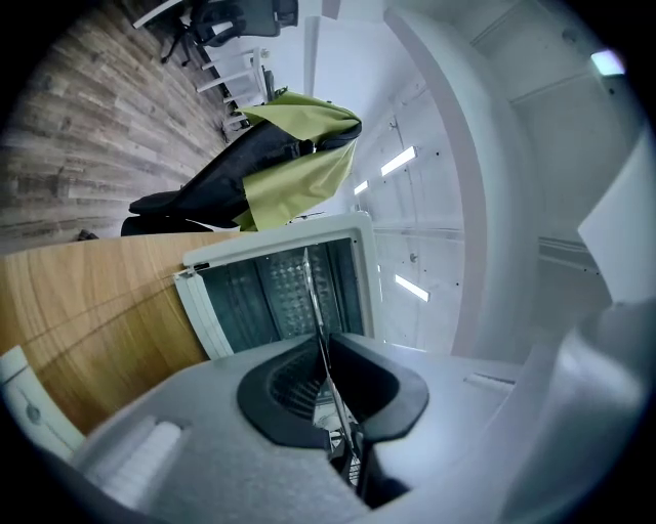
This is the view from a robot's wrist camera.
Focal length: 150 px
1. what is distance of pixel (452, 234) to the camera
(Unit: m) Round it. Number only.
2.3
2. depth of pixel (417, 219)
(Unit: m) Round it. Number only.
3.1
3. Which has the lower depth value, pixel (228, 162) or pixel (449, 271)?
pixel (228, 162)
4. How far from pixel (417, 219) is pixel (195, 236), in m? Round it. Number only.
3.7
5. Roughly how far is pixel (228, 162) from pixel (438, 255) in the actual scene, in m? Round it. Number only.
3.5
